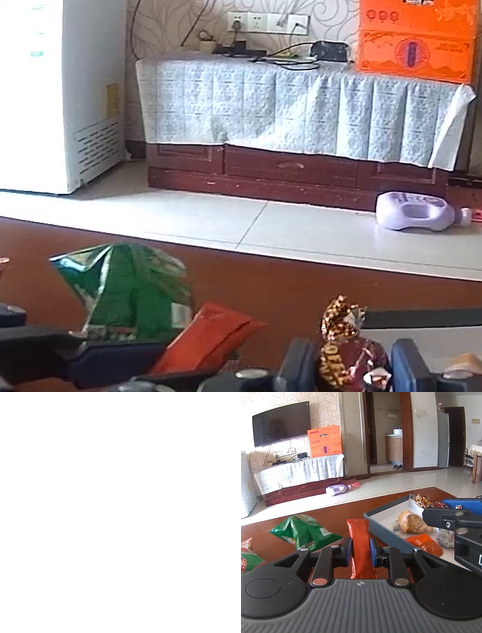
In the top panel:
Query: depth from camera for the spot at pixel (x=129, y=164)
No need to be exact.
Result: approx. 261 cm
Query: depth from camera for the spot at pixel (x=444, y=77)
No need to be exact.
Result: approx. 178 cm
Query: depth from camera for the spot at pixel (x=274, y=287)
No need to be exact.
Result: approx. 49 cm
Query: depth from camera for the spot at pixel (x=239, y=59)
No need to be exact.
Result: approx. 215 cm
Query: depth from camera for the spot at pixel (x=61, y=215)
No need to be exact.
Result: approx. 195 cm
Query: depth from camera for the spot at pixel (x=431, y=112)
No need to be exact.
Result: approx. 180 cm
